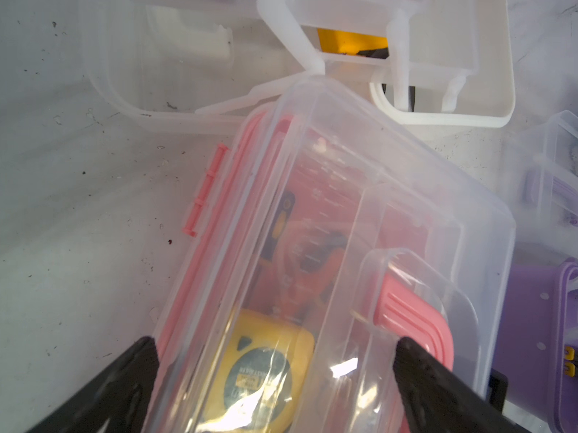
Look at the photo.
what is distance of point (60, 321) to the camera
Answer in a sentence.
The depth is 16 cm.
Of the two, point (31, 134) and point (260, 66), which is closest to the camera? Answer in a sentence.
Pretty sure it's point (31, 134).
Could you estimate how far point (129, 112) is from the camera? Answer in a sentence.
Its depth is about 18 cm.
